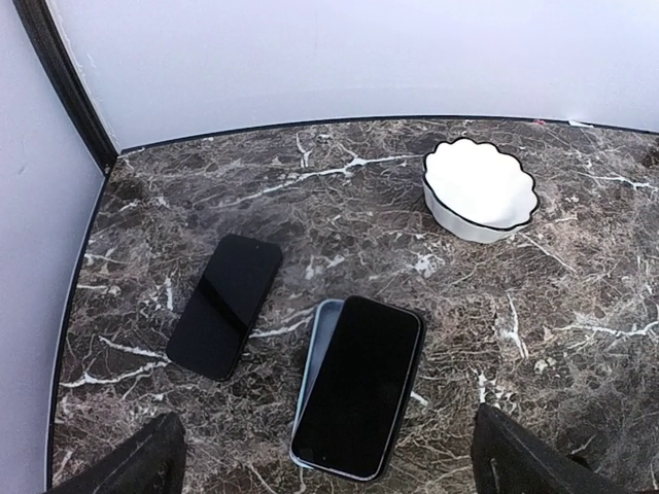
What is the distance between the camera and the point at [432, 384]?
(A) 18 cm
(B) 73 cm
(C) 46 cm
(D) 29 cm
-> D
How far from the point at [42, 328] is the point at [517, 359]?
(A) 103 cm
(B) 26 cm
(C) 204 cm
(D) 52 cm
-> D
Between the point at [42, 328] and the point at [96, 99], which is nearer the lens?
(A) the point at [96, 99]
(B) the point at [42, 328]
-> B
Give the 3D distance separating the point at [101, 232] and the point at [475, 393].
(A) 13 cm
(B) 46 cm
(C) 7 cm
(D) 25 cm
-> B
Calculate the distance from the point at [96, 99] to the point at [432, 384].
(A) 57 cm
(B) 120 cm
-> A
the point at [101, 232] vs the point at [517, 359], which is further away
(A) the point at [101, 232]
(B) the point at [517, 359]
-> A
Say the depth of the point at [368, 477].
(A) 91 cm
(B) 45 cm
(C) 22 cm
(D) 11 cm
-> C
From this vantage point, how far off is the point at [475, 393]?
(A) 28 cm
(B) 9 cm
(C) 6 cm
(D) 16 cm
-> A
